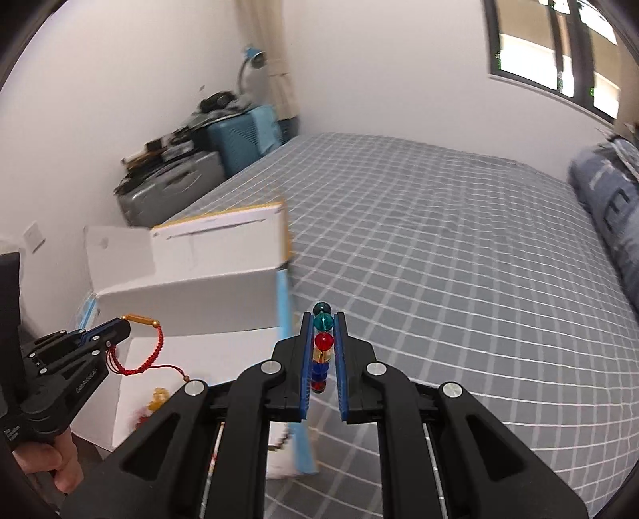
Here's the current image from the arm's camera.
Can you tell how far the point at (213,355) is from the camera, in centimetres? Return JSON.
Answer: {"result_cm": 33.0}
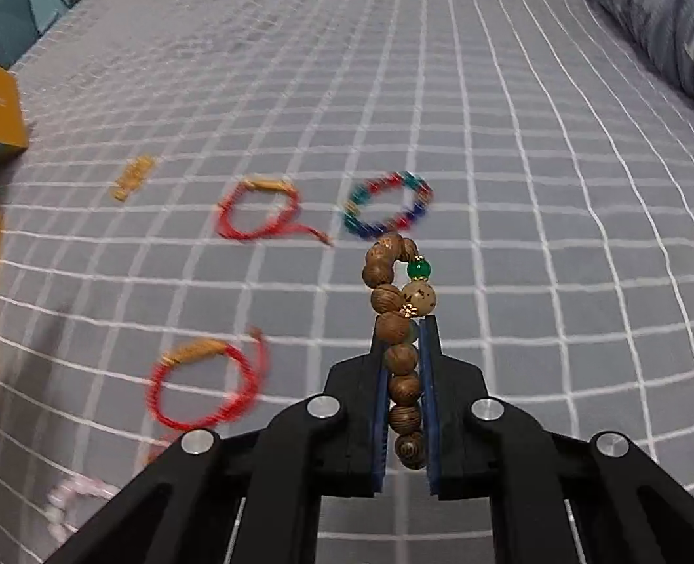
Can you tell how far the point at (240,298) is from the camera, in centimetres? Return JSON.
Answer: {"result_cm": 26.0}
